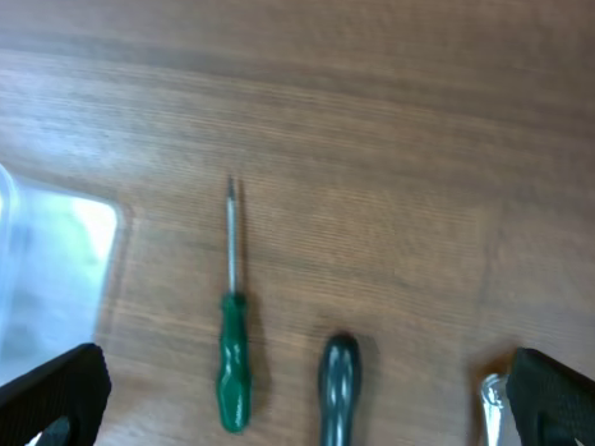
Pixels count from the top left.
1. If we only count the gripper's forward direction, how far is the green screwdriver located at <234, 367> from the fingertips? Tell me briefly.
93 mm forward.
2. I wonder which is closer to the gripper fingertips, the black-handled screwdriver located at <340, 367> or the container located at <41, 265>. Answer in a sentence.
The closer one is the black-handled screwdriver.
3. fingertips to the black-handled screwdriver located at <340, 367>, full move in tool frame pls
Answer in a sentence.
It's 15 mm right, 87 mm down and 88 mm forward in the gripper's frame.
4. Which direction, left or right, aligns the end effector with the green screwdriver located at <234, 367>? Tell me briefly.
Left.
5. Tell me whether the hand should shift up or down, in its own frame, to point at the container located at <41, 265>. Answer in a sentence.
In the gripper's own frame, pointing straight at the container located at <41, 265> requires the gripper to move down.
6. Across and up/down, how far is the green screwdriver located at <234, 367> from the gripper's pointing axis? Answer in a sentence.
To center the green screwdriver located at <234, 367> on the tool axis, the gripper moves 40 mm left and 93 mm down.
